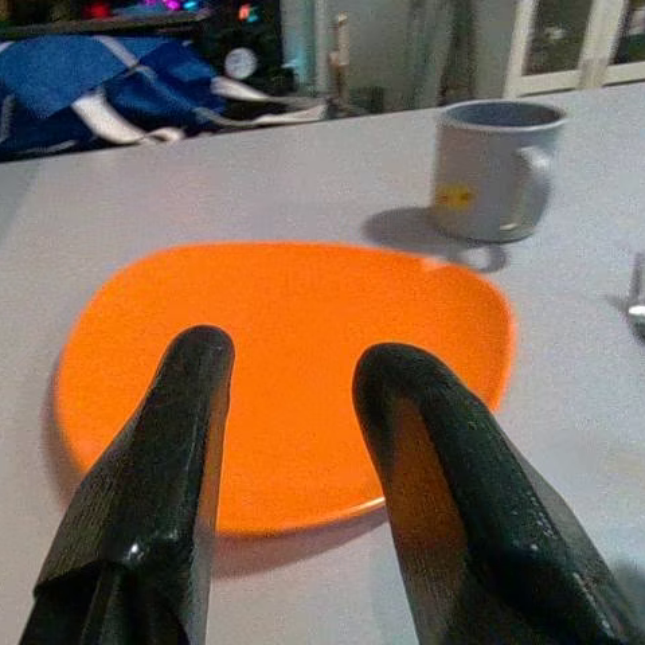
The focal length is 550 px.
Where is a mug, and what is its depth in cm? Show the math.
Pixel: (496, 144)
Endpoints: (436, 165), (550, 175)
Span in the image = sqrt((550 - 436)**2 + (175 - 165)**2) = 114 px
Real span ~ 7.0 cm
Depth = focal length * real span / span in the image = 550 * 7.0 / 114 = 33.8 cm
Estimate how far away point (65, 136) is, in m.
0.722
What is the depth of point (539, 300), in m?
0.312
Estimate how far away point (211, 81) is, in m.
0.820
